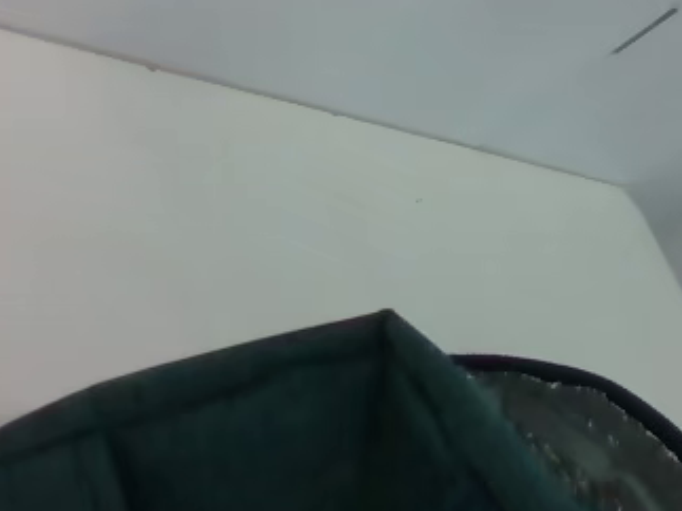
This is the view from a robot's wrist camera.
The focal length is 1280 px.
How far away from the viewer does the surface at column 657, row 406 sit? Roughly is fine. 30 in
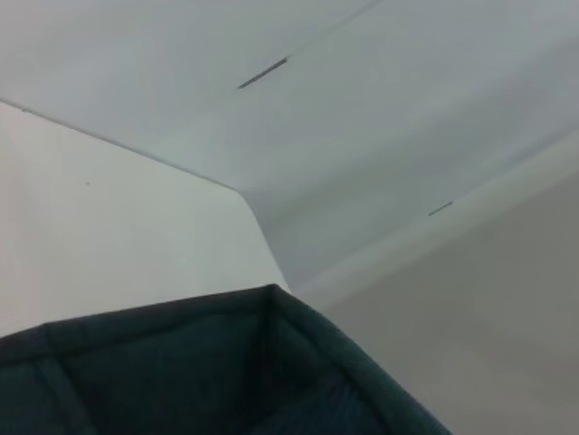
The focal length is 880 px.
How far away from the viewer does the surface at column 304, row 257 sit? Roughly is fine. 48 in
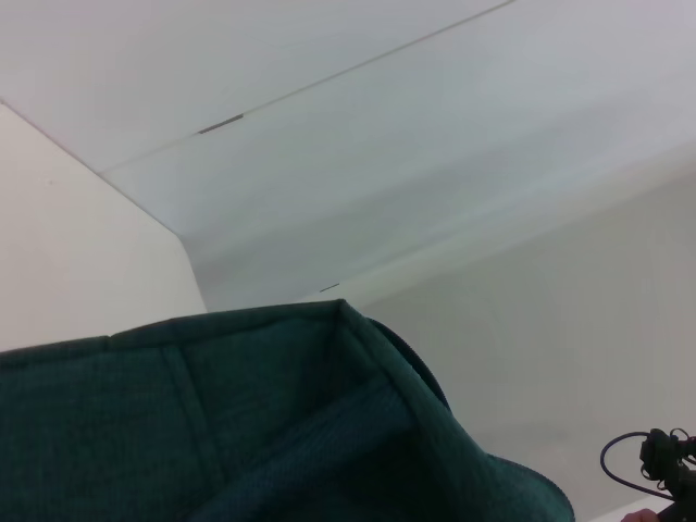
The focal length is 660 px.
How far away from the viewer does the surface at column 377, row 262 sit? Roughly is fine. 47 in
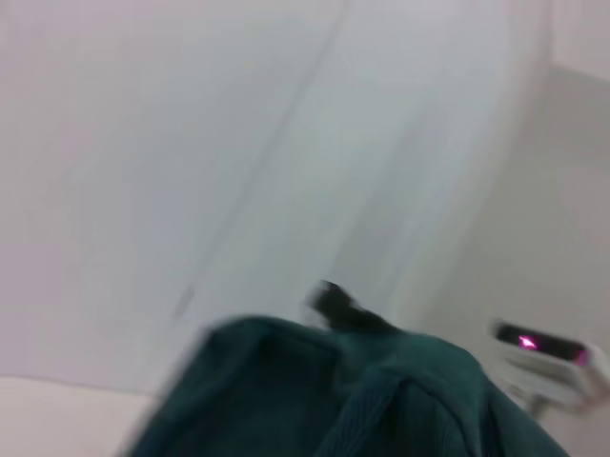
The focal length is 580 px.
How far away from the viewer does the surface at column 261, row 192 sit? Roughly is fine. 30 in
